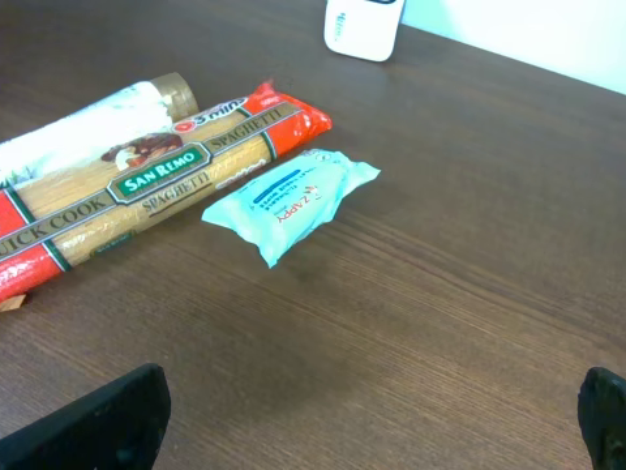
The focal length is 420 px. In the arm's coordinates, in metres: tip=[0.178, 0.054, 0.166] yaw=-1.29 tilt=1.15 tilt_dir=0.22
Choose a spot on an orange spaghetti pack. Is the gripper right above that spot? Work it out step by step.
Orange spaghetti pack: pixel (35, 227)
Going straight down, the gripper lands: below the image
Gap right in the image ≈ -0.214 m
Gap up in the image ≈ 0.154 m
Image right, in the arm's axes = (cos(yaw), sin(yaw)) = (cos(-1.29), sin(-1.29)) = (0.277, -0.961)
Image up, in the arm's axes = (-sin(yaw), cos(yaw)) = (0.961, 0.277)
Move = gap right * image right + gap up * image up = -0.214 * (0.277, -0.961) + 0.154 * (0.961, 0.277) = (0.089, 0.248) m
New position = tip + move = (0.178, 0.054) + (0.089, 0.248) = (0.267, 0.302) m
Length of the move = sqrt(0.089^2 + 0.248^2) = 0.263 m
Lined up (within 0.02 m)? 0.263 >= 0.02, so no
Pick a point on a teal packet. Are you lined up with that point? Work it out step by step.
Teal packet: pixel (286, 203)
Going straight down, the gripper lands: below the image
Gap right in the image ≈ -0.050 m
Gap up in the image ≈ 0.195 m
Image right, in the arm's axes = (cos(yaw), sin(yaw)) = (cos(-1.29), sin(-1.29)) = (0.277, -0.961)
Image up, in the arm's axes = (-sin(yaw), cos(yaw)) = (0.961, 0.277)
Move = gap right * image right + gap up * image up = -0.050 * (0.277, -0.961) + 0.195 * (0.961, 0.277) = (0.174, 0.102) m
New position = tip + move = (0.178, 0.054) + (0.174, 0.102) = (0.352, 0.156) m
Length of the move = sqrt(0.174^2 + 0.102^2) = 0.202 m
Lined up (within 0.02 m)? 0.202 >= 0.02, so no
